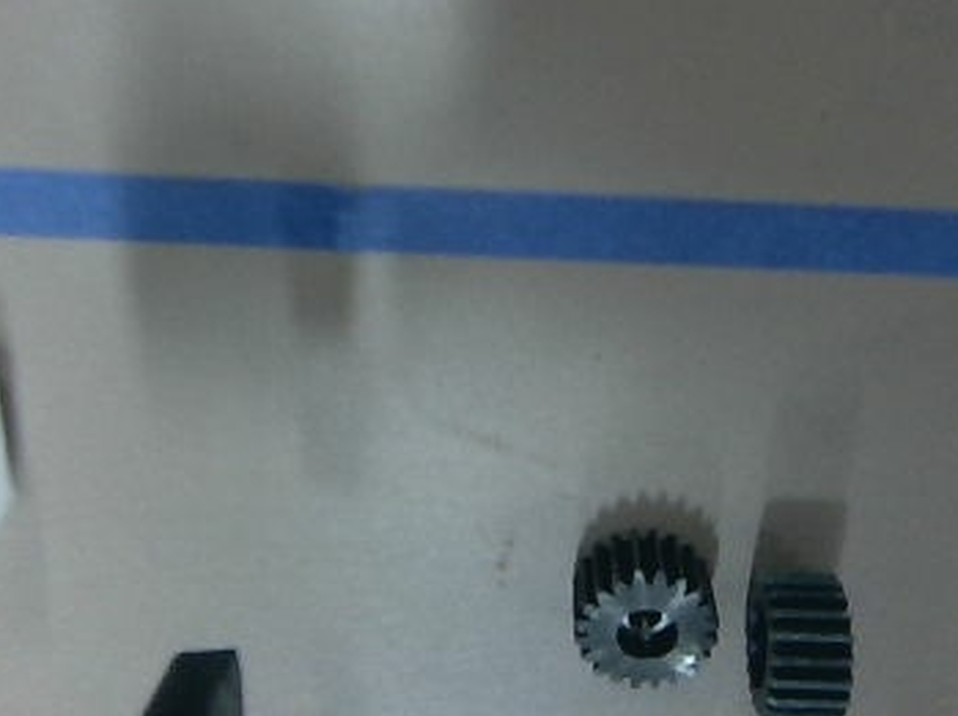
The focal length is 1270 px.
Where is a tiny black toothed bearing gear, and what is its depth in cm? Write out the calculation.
Location: (797, 610)
Edges: (748, 648), (852, 648)
Span in the image = 852 - 748 = 104 px
Real span ~ 1.5 cm
Distance from the camera = focal length * real span / span in the image = 1270 * 1.5 / 104 = 18.3 cm
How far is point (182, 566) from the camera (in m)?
0.195
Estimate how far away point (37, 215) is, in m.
0.174
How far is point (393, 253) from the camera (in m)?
0.176
